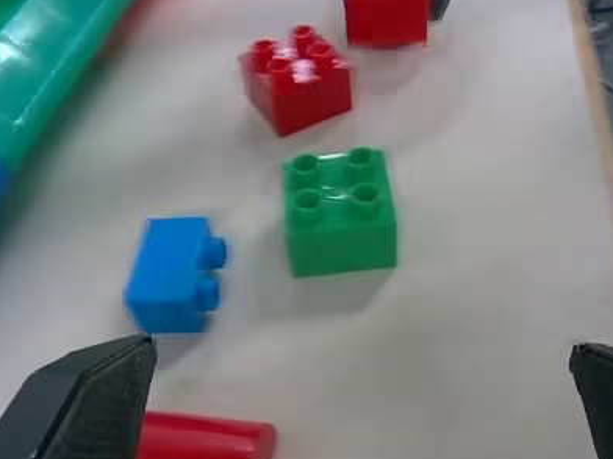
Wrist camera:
Q: With y measured upward from the image's bottom edge, which of the red block at pixel (299, 81) or the blue block at pixel (171, 295) comes first when sorting by y descending?
A: the red block
Q: If the blue block at pixel (171, 295) and the red block at pixel (299, 81) got mixed up and traded places, where would the blue block at pixel (171, 295) sit relative to the red block at pixel (299, 81) afterward, right or left?
A: right
Q: To move the blue block at pixel (171, 295) toward the middle of the image, do I slide it right or left?
A: right
